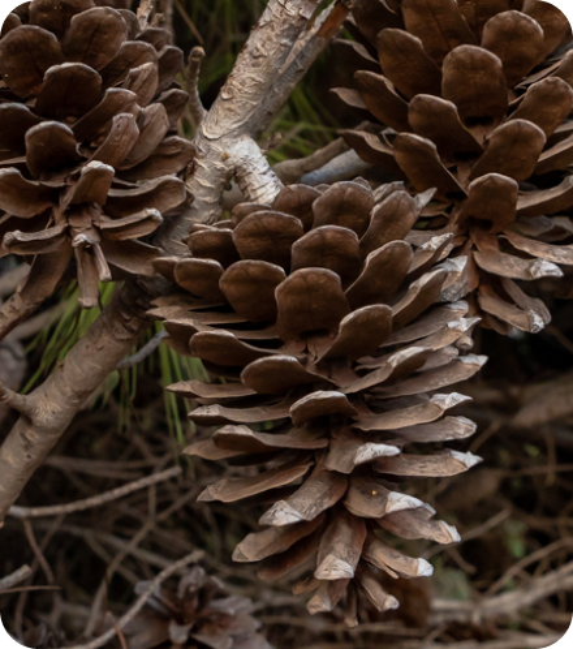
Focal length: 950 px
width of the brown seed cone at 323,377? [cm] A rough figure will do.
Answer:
9 cm
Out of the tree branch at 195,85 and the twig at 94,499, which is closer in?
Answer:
the tree branch
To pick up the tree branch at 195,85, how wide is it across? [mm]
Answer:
4 mm
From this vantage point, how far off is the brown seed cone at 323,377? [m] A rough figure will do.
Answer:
0.27 m
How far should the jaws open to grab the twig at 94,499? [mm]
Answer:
4 mm
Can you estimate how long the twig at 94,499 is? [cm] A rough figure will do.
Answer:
7 cm
